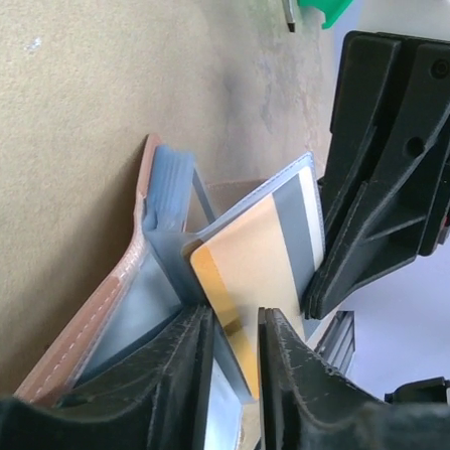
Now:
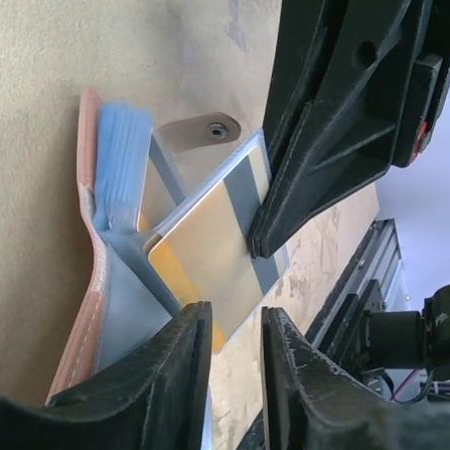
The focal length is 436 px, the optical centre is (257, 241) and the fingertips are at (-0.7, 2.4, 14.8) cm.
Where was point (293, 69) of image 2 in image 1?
[347, 156]
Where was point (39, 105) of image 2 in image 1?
[121, 141]
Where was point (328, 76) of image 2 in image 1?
[382, 162]
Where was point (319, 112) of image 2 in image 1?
[374, 189]
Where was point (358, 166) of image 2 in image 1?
[390, 251]
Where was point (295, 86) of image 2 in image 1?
[350, 169]
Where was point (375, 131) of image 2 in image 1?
[409, 218]
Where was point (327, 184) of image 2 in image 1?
[367, 262]
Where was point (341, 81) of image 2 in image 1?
[394, 166]
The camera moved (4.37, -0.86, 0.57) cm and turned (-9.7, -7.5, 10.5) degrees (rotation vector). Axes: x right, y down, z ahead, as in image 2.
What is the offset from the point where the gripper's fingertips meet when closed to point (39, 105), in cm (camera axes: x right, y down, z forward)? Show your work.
Match in image 1: (121, 141)
Lens distortion: small
With the camera's turn undone = (121, 141) rotated by (9.7, 7.5, -10.5) degrees = (153, 87)
Parallax in x = 153 - 39 = 114 px
Pixels from centre = 153 - 257 = -104 px
Depth = (focal length · move right - pixels from centre · move ahead) / parallax = (436 · 4.37 - (-104) · 0.57) / 114 = (1905.32 - (-59.28)) / 114 = 1964.6 / 114 = 17.2 cm
Right of the camera = (x - centre x) · depth / focal length = (39 - 257) · 17.2 / 436 = -8.6 cm
Down from the camera = (y - centre y) · depth / focal length = (105 - 241) · 17.2 / 436 = -5.4 cm
From the fingertips = (right, down, depth) - fingertips = (-8.6, -5.4, 17.2) - (-0.7, 2.4, 14.8) = (-7.9, -7.8, 2.4) cm
Is that point where the fingertips would close? no
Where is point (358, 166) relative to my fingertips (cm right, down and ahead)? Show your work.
Match in image 1: (390, 251)
Lens distortion: small
With the camera's turn undone = (390, 251) rotated by (9.7, 7.5, -10.5) degrees = (450, 144)
Parallax in x = 450 - 358 = 92 px
Pixels from centre = 450 - 257 = 193 px
Depth = (focal length · move right - pixels from centre · move ahead) / parallax = (436 · 4.37 - 193 · 0.57) / 92 = (1905.32 - 110.01) / 92 = 1795.31 / 92 = 19.5 cm
Right of the camera = (x - centre x) · depth / focal length = (358 - 257) · 19.5 / 436 = 4.5 cm
Down from the camera = (y - centre y) · depth / focal length = (166 - 241) · 19.5 / 436 = -3.4 cm
From the fingertips = (right, down, depth) - fingertips = (4.5, -3.4, 19.5) - (-0.7, 2.4, 14.8) = (5.2, -5.8, 4.7) cm
Is that point where the fingertips would close? no
